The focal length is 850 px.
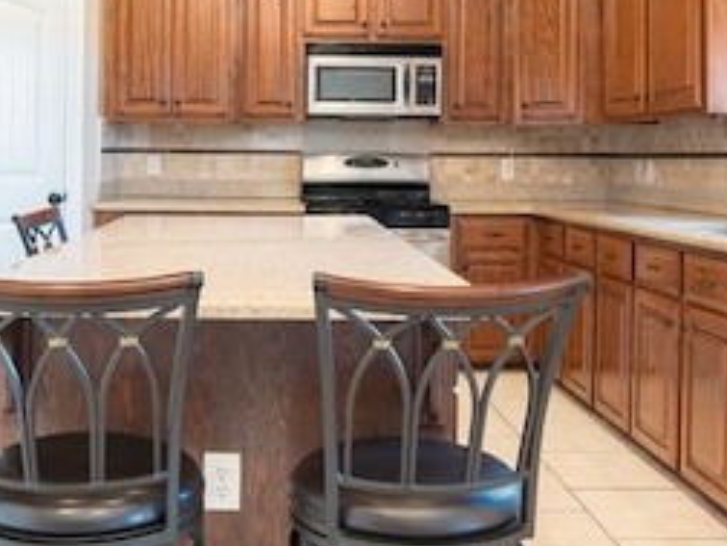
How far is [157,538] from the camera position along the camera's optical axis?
1.40 m

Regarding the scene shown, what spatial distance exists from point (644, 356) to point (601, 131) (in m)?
2.14

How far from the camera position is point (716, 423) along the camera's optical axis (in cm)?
290

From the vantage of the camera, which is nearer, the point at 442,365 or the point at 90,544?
the point at 90,544

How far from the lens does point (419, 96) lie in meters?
4.74

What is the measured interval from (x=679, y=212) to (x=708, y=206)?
5.4 inches

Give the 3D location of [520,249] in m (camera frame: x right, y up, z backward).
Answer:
(0.79, 0.15, -4.56)

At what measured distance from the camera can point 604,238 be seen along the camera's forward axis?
12.2 ft

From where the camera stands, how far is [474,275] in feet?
14.9

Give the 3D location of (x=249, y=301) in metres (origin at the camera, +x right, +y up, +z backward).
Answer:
(-0.21, -0.04, -1.52)

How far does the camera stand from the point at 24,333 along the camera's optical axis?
1.67 m

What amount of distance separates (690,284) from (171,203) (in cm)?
273

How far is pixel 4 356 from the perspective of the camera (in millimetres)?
1331

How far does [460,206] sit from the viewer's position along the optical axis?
15.3 ft

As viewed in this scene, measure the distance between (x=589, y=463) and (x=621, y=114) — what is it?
5.92ft

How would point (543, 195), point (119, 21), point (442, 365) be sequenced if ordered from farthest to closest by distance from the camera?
point (543, 195) → point (119, 21) → point (442, 365)

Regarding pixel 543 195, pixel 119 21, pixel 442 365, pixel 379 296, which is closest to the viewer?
pixel 379 296

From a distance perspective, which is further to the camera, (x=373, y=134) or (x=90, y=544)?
(x=373, y=134)

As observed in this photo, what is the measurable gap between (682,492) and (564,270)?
1293 millimetres

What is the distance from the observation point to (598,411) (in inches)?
153

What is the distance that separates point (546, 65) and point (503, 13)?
0.40 meters

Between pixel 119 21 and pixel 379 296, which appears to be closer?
pixel 379 296

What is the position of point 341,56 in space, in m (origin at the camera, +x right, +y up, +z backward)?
(-0.13, 1.23, -4.66)
